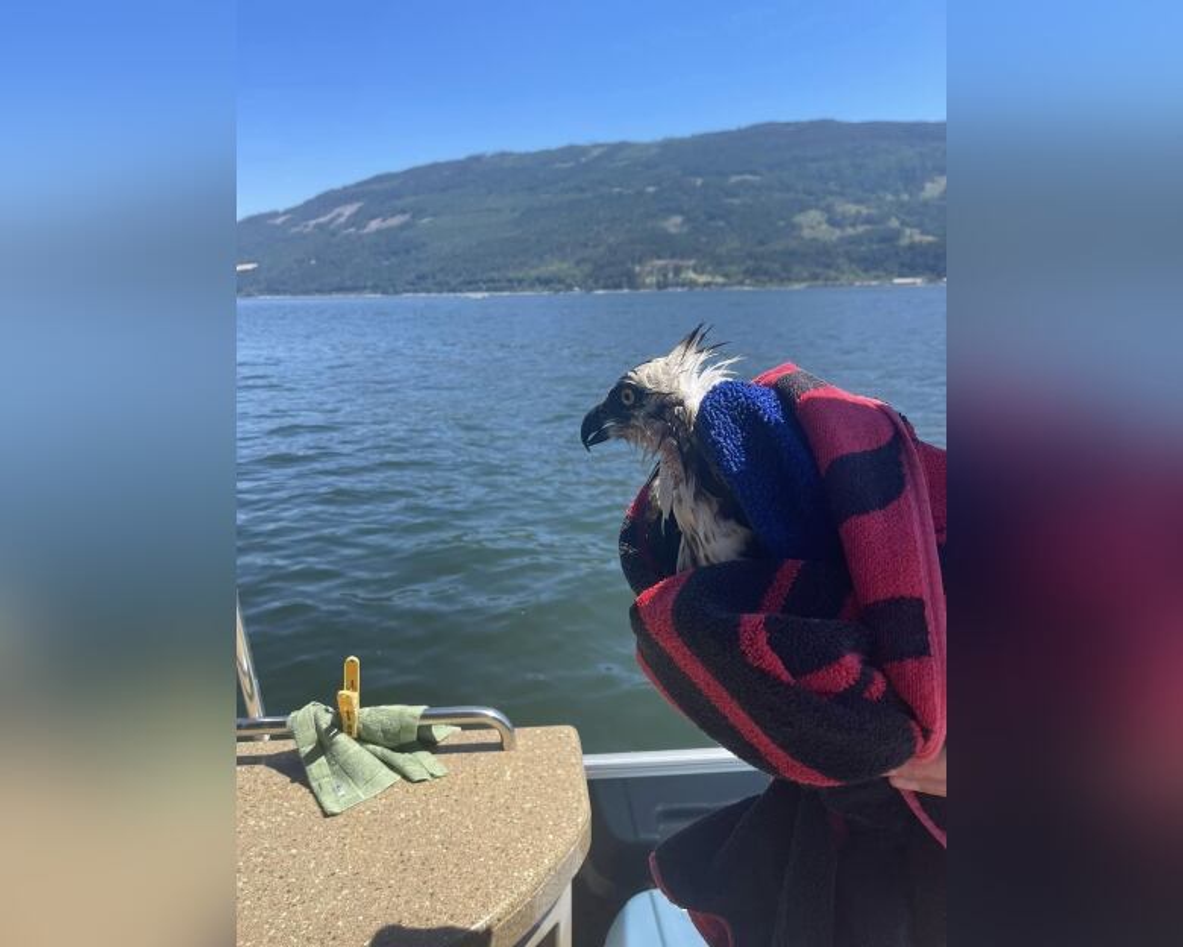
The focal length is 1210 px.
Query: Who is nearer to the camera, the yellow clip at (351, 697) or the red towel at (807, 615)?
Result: red towel
